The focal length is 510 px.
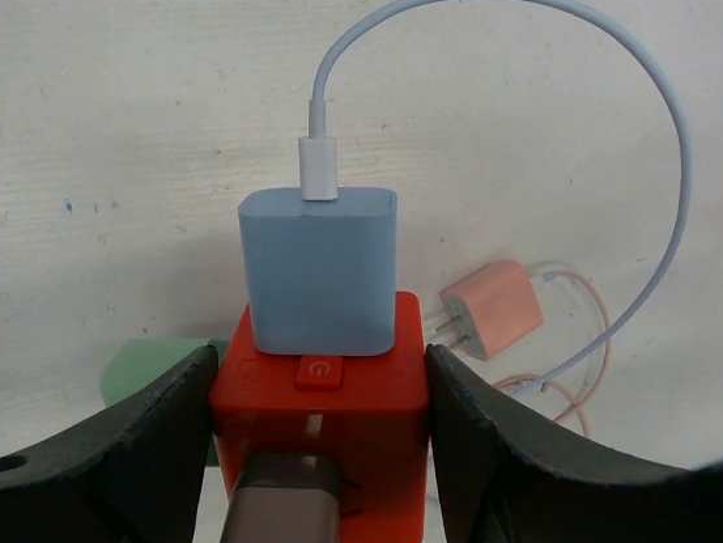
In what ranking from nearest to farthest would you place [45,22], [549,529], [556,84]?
[549,529] < [45,22] < [556,84]

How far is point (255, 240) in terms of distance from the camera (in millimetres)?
131

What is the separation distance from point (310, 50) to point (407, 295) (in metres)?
0.150

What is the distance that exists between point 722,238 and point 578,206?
5.66 inches

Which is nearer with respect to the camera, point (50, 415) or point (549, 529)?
point (549, 529)

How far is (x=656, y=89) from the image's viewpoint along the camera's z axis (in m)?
0.350

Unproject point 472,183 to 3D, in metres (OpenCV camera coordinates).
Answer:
(0.064, -0.051, 0.296)

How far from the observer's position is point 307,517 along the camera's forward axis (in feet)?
0.378

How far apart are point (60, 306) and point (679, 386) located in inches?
15.73

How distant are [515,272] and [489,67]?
0.398 feet

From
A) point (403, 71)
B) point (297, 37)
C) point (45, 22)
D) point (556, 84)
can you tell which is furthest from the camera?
point (556, 84)

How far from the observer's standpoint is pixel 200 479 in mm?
123

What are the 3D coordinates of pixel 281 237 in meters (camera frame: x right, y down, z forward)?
(-0.020, -0.009, 0.130)

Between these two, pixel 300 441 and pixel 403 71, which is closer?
pixel 300 441

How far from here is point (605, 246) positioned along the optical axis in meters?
0.338

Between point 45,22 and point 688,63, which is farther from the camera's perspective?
point 688,63

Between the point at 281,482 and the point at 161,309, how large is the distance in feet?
0.452

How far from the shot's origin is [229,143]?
24.3 centimetres

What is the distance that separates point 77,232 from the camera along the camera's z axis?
22.0 cm

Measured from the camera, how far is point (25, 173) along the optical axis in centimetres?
21.1

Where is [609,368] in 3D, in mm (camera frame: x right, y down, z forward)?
(167, 65, 345)

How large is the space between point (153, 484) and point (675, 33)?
0.420 m

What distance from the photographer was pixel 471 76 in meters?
0.292
